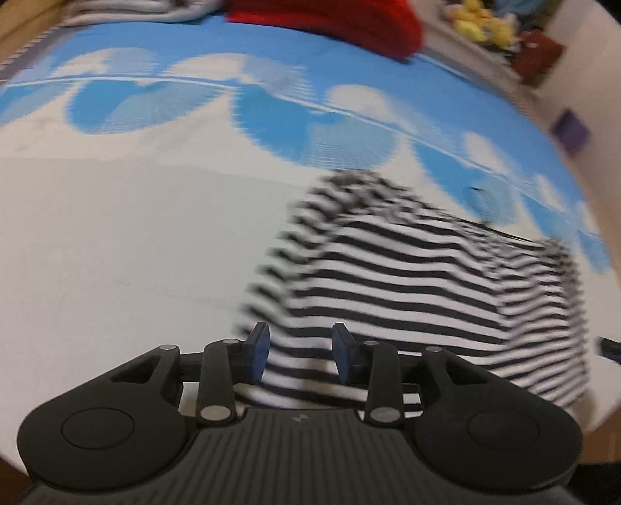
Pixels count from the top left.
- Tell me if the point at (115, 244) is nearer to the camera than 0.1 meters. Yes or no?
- No.
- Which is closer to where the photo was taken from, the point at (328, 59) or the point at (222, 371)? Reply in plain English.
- The nearer to the camera, of the point at (328, 59) and the point at (222, 371), is the point at (222, 371).
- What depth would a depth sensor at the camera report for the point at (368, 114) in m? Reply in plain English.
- Along the camera's viewing axis, the point at (368, 114) is 0.479 meters out.
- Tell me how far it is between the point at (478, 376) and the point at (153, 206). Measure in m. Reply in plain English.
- Measured in 3D, the distance from the point at (478, 376) to the point at (153, 206) is 0.307 meters.
